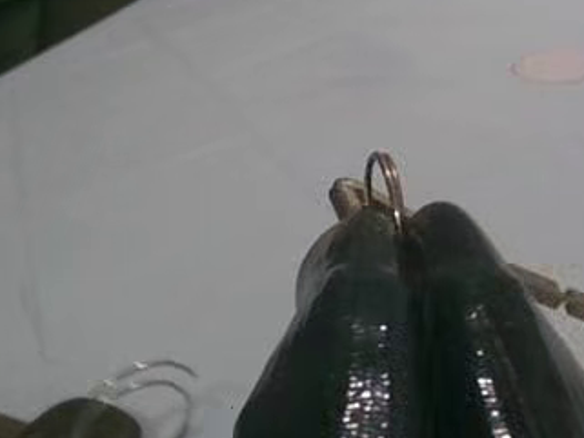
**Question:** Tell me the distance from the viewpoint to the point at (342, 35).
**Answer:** approx. 487 mm

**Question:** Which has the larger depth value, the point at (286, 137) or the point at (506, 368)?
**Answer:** the point at (286, 137)

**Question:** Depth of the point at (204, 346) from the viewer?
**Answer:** approx. 220 mm

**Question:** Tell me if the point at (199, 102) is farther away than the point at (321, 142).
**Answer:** yes

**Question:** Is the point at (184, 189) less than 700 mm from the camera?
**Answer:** yes

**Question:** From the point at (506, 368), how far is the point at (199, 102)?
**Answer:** approx. 368 mm

